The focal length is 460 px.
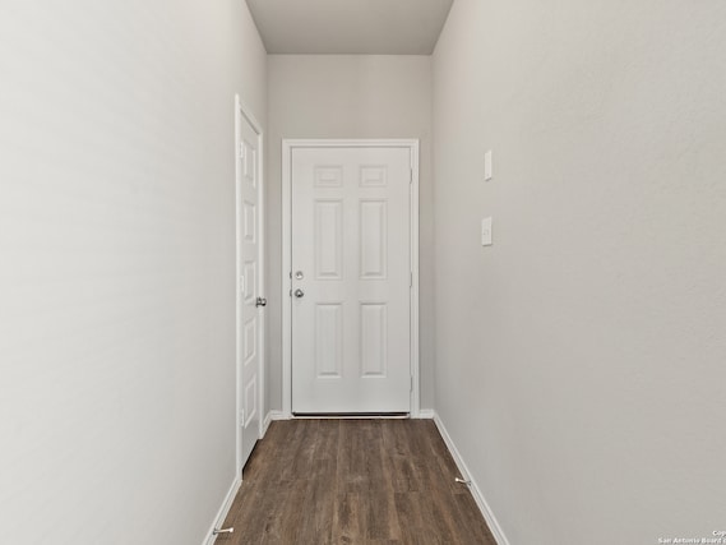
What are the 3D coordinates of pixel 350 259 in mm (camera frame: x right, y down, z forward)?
(-93, -93, 3361)

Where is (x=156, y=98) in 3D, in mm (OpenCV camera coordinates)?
(-616, -517, 1378)

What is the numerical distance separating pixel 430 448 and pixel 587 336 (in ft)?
6.11

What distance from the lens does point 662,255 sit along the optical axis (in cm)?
90

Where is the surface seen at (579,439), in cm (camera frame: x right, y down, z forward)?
(57, 44, 122)

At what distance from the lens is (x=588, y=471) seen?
3.85ft

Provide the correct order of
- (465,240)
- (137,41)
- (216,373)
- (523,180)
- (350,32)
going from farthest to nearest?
(350,32)
(465,240)
(216,373)
(523,180)
(137,41)

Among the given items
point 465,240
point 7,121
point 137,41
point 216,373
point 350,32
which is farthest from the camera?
point 350,32

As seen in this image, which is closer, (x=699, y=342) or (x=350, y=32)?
(x=699, y=342)

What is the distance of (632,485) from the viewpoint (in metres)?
1.00

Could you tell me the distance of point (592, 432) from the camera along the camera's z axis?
116 centimetres

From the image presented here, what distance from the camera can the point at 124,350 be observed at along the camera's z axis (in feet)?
3.84

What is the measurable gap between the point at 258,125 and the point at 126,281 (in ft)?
6.41

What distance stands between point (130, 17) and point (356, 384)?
2691mm

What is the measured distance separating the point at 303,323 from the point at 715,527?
2.78 m

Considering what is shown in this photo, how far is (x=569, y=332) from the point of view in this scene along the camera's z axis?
1.28m

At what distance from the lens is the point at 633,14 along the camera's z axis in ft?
3.19

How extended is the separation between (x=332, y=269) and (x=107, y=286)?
2.30m

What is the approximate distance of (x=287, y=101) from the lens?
3338 mm

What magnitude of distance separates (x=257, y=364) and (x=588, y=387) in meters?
2.19

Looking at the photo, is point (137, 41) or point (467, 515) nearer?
point (137, 41)

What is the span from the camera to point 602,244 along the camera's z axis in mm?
1109

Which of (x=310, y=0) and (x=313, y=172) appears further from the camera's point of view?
(x=313, y=172)
